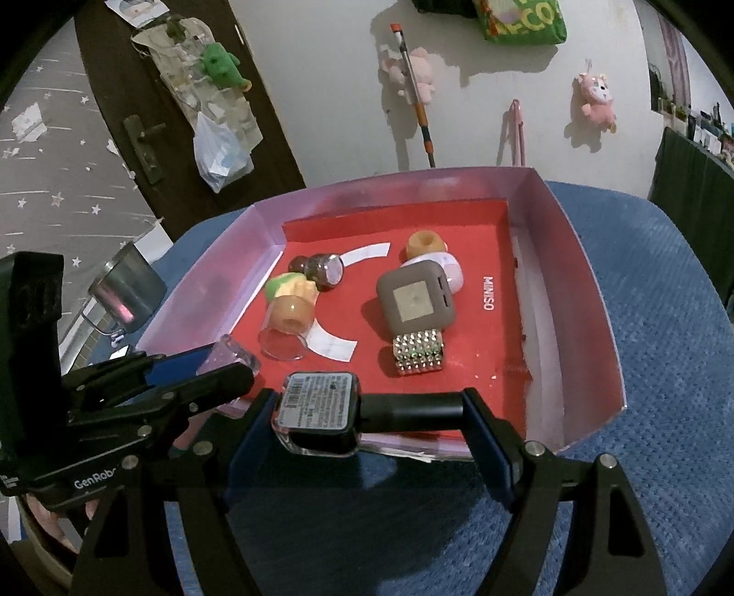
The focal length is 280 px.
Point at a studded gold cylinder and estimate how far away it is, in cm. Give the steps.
Location: (419, 352)
Endpoints: (393, 356), (443, 348)
Apparent size = sqrt((443 - 393)^2 + (356 - 348)^2) = 51 px
Physical size ≈ 3.0 cm
Depth = focal length * physical size / apparent size = 280 * 3.0 / 51 = 16.5 cm
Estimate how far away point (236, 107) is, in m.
0.789
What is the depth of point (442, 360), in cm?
16.1
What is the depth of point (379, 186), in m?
0.255
